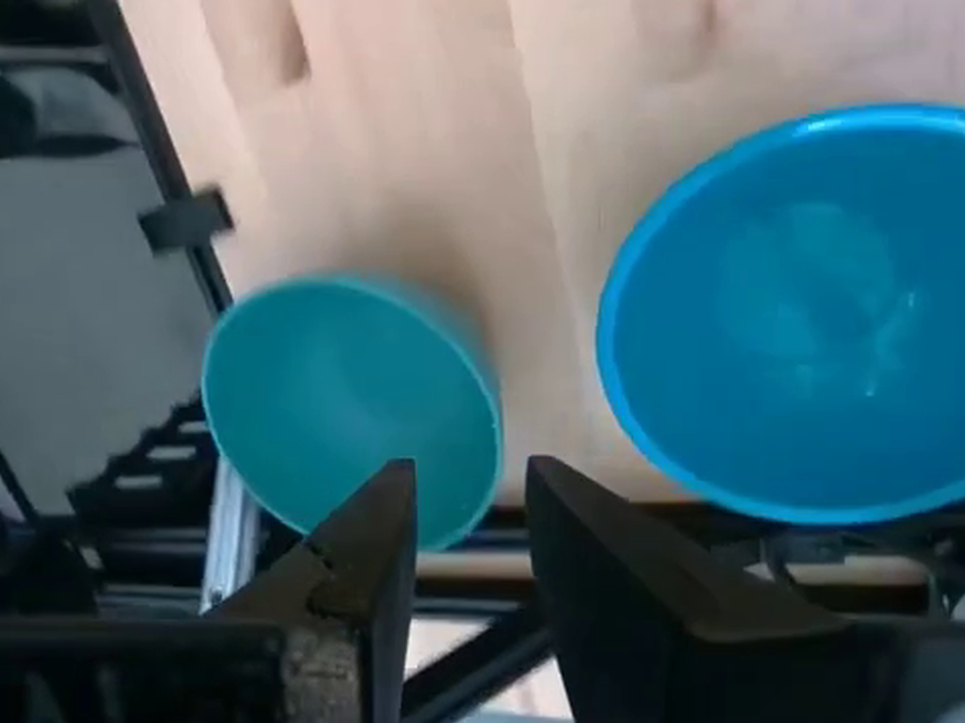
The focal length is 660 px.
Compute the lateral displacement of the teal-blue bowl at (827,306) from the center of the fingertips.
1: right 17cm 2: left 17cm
1: right 17cm
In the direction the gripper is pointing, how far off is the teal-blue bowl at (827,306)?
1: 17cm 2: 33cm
1: 17cm
